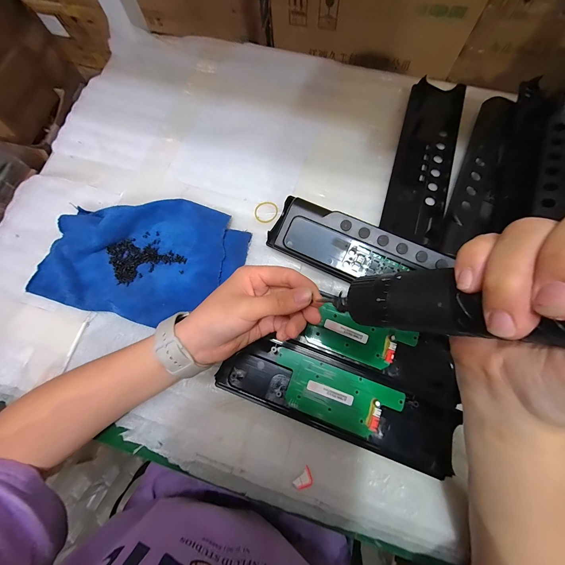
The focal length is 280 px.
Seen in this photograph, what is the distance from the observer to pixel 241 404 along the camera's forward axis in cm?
30.3

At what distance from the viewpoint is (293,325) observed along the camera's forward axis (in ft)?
0.752

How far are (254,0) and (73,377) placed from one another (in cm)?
122.3

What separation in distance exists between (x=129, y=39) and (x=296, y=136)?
0.317 m

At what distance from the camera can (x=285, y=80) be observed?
16.55 inches

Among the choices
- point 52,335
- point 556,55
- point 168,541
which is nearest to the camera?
point 168,541

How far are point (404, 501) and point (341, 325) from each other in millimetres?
181

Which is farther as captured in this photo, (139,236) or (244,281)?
(139,236)

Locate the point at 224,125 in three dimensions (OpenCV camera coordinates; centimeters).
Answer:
(-8.4, -22.6, 39.8)

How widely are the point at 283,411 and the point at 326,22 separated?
39.45 inches

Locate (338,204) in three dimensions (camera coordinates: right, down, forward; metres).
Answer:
(0.073, -0.103, 0.361)

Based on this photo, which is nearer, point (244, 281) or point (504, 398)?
point (504, 398)

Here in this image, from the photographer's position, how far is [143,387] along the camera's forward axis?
250mm

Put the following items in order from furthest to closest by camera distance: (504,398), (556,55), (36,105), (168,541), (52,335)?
(36,105) → (556,55) → (52,335) → (168,541) → (504,398)

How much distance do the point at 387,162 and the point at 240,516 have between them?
0.445 meters

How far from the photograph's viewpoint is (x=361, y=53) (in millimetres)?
836

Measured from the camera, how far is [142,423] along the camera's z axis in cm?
30.5

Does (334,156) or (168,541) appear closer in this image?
(168,541)

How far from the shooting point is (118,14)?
419 mm

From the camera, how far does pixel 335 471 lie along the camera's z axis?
284mm

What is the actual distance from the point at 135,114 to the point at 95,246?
0.211m

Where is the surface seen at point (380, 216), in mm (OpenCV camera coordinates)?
(122, -82, 344)

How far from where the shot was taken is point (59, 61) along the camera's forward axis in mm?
1250
